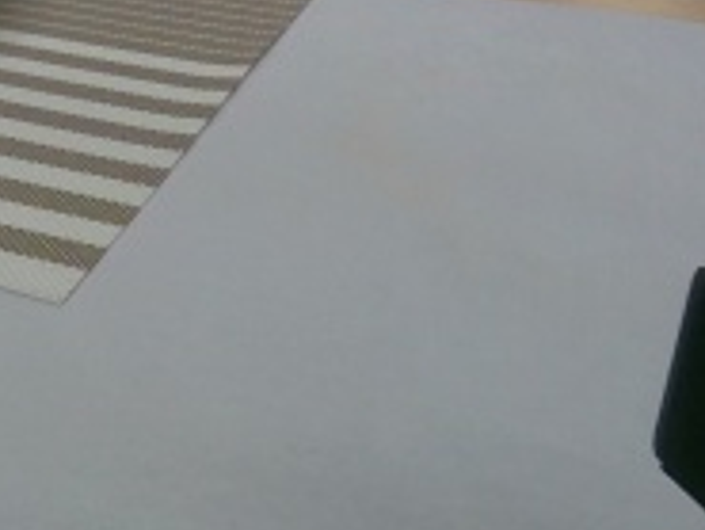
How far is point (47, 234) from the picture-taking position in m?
0.228

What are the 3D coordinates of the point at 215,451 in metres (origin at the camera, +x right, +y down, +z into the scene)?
(-0.030, 0.040, 0.175)

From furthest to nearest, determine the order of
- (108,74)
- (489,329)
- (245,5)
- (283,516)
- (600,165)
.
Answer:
(245,5) > (108,74) > (600,165) > (489,329) > (283,516)

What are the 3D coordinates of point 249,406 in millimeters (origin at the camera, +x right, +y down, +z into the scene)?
(-24, 32, 187)

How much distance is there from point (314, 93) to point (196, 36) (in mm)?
69

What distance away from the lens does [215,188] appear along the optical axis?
258 mm

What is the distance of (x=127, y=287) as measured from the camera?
21.5 cm

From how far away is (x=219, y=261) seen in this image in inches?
9.00

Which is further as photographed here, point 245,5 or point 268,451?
point 245,5

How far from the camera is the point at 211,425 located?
0.181 meters

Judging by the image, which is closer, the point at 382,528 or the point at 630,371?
the point at 382,528

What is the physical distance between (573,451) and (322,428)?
0.054 metres

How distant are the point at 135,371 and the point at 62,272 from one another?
0.044 m

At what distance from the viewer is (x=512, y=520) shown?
0.564ft

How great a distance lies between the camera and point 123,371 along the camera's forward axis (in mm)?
190

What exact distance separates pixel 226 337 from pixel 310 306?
0.025 metres

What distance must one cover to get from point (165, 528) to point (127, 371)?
0.046 metres

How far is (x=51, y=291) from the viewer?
20.9 cm

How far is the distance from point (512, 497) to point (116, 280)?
0.370 feet

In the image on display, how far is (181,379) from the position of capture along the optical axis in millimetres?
191

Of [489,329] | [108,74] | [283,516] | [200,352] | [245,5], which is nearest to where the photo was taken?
[283,516]

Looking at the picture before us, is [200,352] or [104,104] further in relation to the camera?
[104,104]

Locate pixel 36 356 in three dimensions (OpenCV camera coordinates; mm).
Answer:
(-76, 22, 190)
